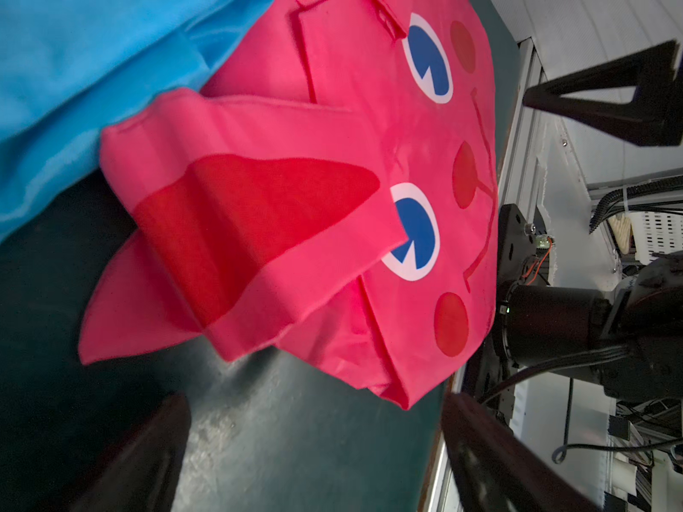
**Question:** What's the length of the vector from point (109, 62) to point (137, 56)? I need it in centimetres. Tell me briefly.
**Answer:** 0.8 cm

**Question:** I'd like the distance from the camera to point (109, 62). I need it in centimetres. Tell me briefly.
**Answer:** Its depth is about 6.4 cm.

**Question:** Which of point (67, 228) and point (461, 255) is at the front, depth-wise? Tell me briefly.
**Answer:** point (67, 228)

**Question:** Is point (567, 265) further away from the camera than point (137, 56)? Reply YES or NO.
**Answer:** YES

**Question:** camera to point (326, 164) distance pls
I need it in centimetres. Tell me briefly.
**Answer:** Somewhere near 9.3 cm.

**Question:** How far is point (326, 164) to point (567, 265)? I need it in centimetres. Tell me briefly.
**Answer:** approx 45.0 cm

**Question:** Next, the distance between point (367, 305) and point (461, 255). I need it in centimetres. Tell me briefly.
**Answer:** ~9.4 cm

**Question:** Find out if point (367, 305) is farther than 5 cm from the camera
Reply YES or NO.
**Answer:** YES

